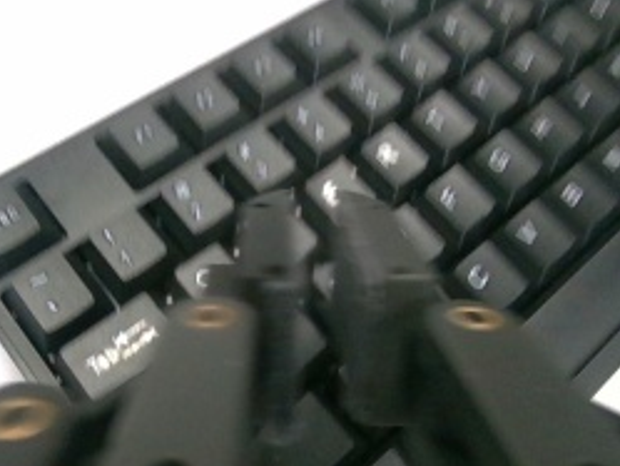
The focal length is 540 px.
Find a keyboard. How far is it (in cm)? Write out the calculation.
Position in the image: (566, 123)
Opposite edges: (257, 40), (612, 370)
Size in pixels = √((612 − 257)² + (370 − 40)²) = 485 px
Physical size ≈ 12.3 cm
Depth = focal length × physical size / size in pixels = 540 × 12.3 / 485 = 13.7 cm
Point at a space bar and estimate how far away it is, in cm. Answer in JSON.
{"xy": [591, 307], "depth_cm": 12.8}
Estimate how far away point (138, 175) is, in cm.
12.7
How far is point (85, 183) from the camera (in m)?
0.128
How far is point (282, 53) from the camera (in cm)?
14.9
